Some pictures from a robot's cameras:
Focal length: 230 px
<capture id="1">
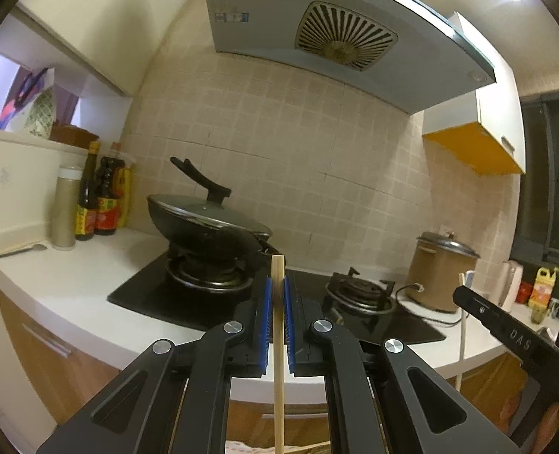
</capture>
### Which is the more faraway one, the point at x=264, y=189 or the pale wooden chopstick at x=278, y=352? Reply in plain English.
It's the point at x=264, y=189.

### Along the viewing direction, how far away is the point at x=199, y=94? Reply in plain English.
Around 28.1 inches.

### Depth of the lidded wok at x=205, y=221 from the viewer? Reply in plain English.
15.0 inches from the camera.

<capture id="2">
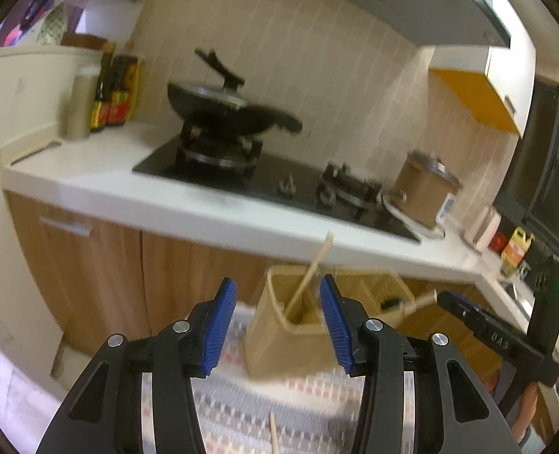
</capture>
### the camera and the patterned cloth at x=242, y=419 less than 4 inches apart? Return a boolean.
False

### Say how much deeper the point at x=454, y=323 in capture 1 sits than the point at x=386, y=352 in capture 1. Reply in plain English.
17.1 inches.

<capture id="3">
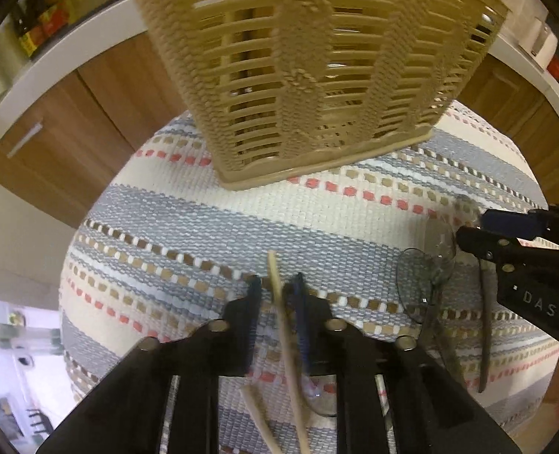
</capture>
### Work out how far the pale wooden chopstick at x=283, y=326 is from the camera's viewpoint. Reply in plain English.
4.7 inches or so.

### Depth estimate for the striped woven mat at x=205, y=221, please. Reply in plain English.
Close to 5.6 inches.

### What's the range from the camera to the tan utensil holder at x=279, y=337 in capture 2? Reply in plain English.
About 7.1 inches.

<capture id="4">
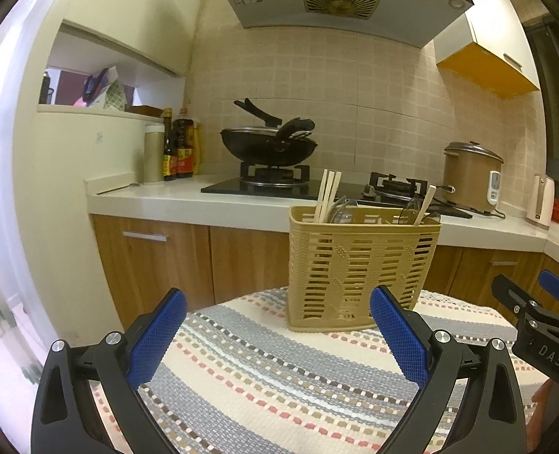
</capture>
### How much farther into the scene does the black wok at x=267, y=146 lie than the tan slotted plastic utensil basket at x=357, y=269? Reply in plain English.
My estimate is 13.6 inches.

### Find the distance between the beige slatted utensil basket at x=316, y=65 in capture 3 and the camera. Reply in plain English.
Close to 2.8 inches.

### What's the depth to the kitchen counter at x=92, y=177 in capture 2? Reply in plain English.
Approximately 11.3 inches.

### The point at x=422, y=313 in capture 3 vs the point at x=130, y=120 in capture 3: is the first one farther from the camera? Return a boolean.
False

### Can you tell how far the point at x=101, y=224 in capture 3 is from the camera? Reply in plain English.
Its depth is about 5.5 inches.

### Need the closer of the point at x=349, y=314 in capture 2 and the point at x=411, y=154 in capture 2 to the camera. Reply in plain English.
Closer: the point at x=349, y=314 in capture 2

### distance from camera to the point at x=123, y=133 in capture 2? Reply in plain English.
The depth is 20.3 inches.

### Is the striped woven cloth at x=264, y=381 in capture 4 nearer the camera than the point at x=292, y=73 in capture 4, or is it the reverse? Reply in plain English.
It's the striped woven cloth at x=264, y=381 in capture 4.

